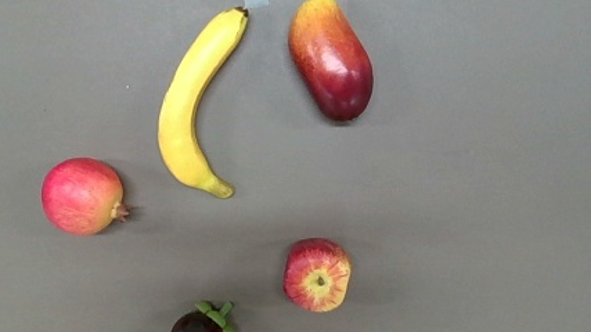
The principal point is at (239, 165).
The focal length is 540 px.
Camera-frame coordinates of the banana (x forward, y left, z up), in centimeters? 53.1, 5.4, 0.7
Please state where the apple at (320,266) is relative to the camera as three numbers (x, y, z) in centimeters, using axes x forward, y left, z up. 50.6, -7.6, -9.5
